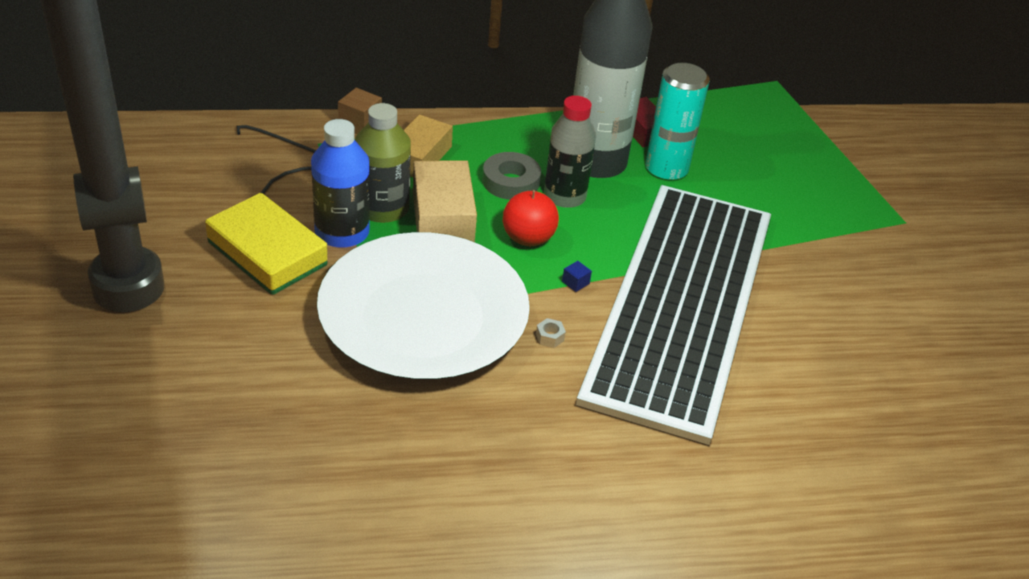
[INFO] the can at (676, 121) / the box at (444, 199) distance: 0.3 meters.
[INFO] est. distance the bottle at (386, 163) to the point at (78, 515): 0.5 meters.
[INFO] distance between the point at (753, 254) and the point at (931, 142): 0.4 meters.
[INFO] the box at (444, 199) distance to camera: 1.2 meters.
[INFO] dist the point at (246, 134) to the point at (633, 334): 0.5 meters.
